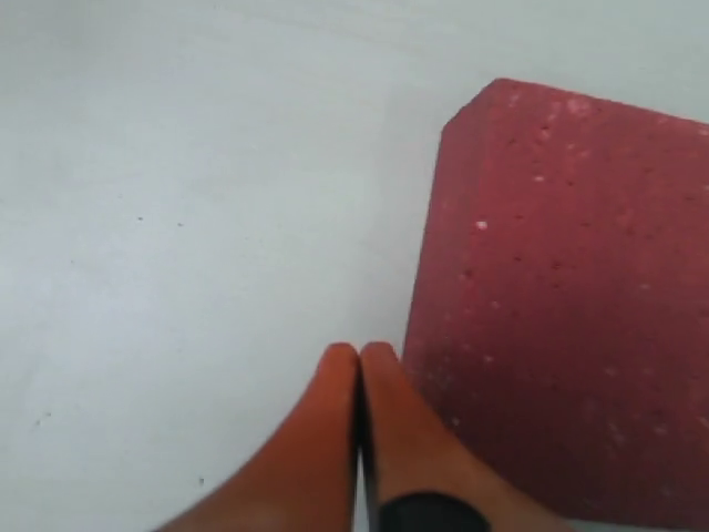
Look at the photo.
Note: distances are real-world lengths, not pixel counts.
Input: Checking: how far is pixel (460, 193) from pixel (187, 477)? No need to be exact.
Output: Straight line: 13 centimetres.
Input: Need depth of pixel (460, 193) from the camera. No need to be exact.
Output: 17 centimetres or so.
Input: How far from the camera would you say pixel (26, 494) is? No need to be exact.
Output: Looks like 17 centimetres.
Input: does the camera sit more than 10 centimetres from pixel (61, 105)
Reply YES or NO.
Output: YES
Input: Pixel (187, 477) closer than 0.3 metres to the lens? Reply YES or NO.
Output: YES
